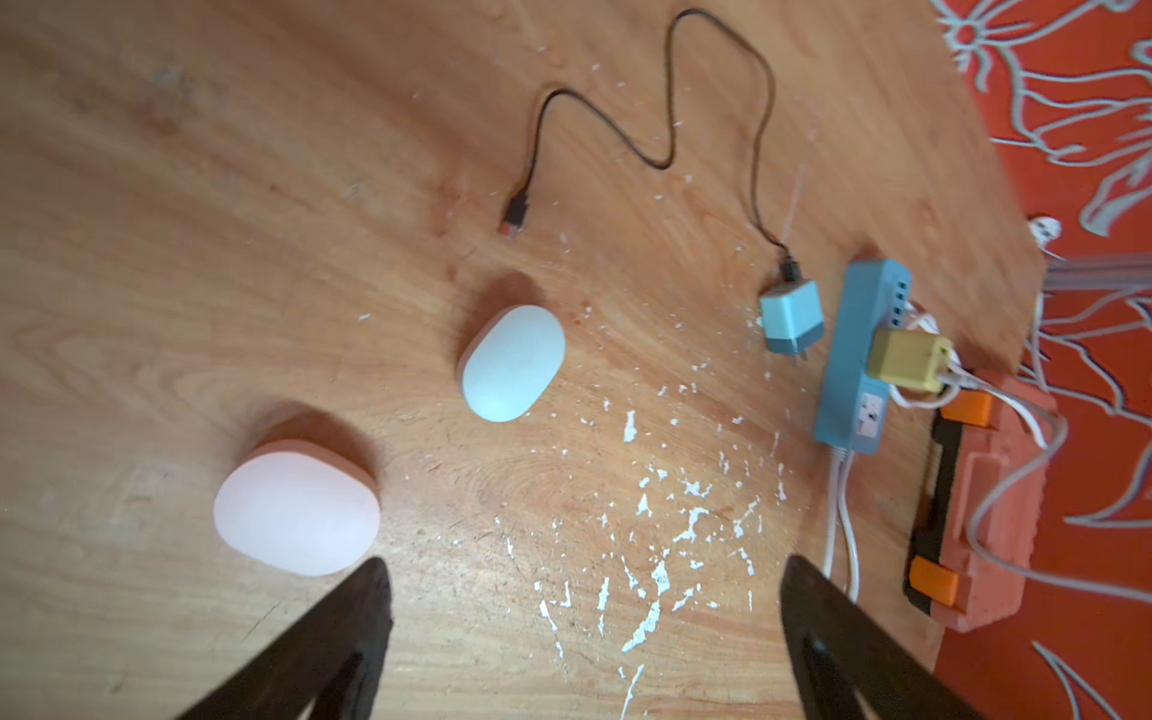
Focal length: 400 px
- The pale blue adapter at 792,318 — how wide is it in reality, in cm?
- Around 4.5 cm, I'd say.
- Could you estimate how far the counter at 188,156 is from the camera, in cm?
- Looks like 15.6 cm.
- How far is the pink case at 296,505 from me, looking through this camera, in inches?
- That's 6.4 in.
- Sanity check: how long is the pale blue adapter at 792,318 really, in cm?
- I'd say 7.3 cm.
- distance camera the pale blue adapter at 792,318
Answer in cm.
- Somewhere near 29.8 cm.
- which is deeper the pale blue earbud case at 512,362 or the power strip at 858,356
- The power strip lies farther out.
